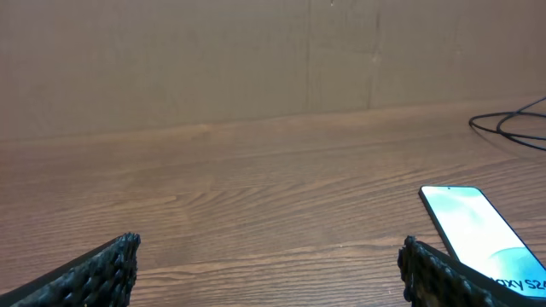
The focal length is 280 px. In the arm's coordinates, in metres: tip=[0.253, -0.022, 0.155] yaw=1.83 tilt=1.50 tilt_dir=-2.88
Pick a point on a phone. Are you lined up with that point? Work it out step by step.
Phone: pixel (482, 241)
Spot straight below the gripper: below the picture
Error right in the picture ~ 0.218 m
Error up in the picture ~ 0.140 m
Picture right, in the arm's axes = (cos(yaw), sin(yaw)) = (cos(1.83), sin(1.83)) = (-0.256, 0.967)
Picture up, in the arm's axes = (-sin(yaw), cos(yaw)) = (-0.967, -0.256)
Move = error right * picture right + error up * picture up = 0.218 * (-0.256, 0.967) + 0.140 * (-0.967, -0.256) = (-0.191, 0.175) m
Goal = tip + move = (0.253, -0.022) + (-0.191, 0.175) = (0.062, 0.153) m
Distance to move = sqrt((-0.191)**2 + 0.175**2) = 0.259 m
Lined up (within 0.02 m)? 0.259 >= 0.02, so no
